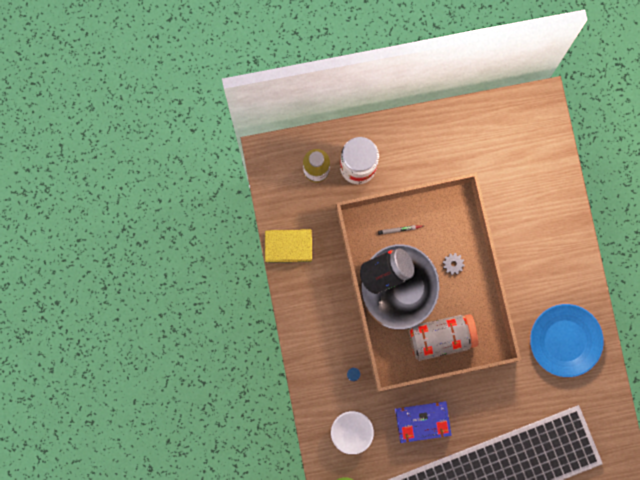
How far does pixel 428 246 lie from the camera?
3181 mm

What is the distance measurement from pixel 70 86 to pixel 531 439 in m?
1.68

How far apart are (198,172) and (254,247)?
253 millimetres

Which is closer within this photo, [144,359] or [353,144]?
[353,144]

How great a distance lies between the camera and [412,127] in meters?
3.22

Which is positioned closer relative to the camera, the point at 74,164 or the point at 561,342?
the point at 561,342

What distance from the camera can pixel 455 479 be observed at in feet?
10.17

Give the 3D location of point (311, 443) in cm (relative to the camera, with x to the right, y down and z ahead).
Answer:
(-1.8, 42.4, 312.6)

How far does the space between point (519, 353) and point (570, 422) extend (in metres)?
0.19

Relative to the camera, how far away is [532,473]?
3.10m

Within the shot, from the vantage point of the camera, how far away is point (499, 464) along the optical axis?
10.184 feet

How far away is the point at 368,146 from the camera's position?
120.76 inches

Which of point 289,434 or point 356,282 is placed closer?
point 356,282

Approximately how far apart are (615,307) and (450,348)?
1.03 meters

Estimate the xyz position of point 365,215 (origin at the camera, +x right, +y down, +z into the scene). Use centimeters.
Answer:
(9.7, -5.2, 318.9)

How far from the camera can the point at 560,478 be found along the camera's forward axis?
3104mm

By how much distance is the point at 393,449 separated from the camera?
123.02 inches
